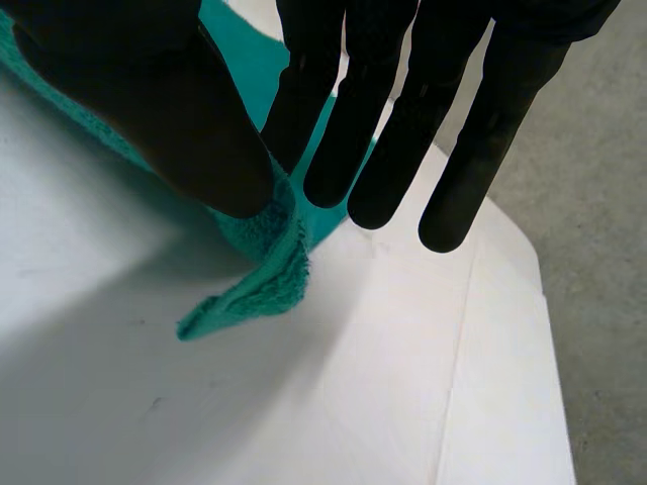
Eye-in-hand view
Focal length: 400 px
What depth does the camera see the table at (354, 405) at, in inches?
Estimated at 8 in.
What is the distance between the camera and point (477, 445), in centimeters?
About 25 cm from the camera.
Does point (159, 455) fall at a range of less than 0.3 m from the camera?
yes
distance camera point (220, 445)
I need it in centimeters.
Point (220, 445) sits about 16 cm away.
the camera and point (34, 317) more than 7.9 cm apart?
yes
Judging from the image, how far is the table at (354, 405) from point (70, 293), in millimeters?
Just about 144 mm.
